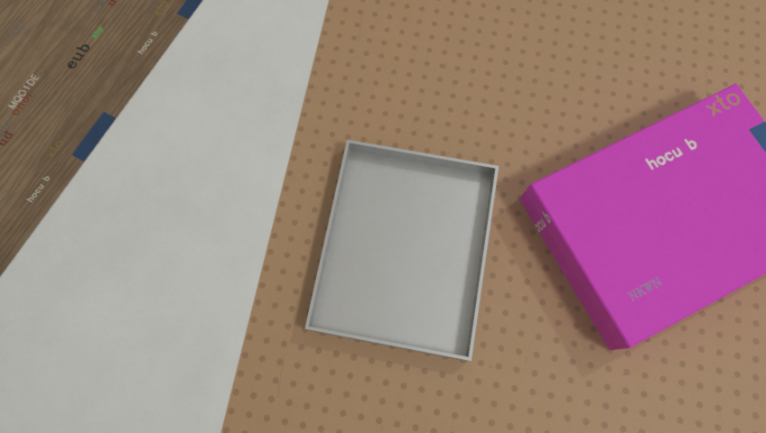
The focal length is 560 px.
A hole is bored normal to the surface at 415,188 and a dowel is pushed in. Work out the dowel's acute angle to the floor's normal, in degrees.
0°
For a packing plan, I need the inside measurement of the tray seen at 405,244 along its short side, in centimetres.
8 centimetres
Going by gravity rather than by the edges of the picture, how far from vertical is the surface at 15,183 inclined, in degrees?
90°
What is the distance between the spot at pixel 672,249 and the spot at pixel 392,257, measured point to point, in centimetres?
14 centimetres
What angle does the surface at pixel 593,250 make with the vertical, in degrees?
90°
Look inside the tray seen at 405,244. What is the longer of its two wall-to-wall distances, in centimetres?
10 centimetres
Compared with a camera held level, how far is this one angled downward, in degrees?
74°
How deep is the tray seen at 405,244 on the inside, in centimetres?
1 centimetre
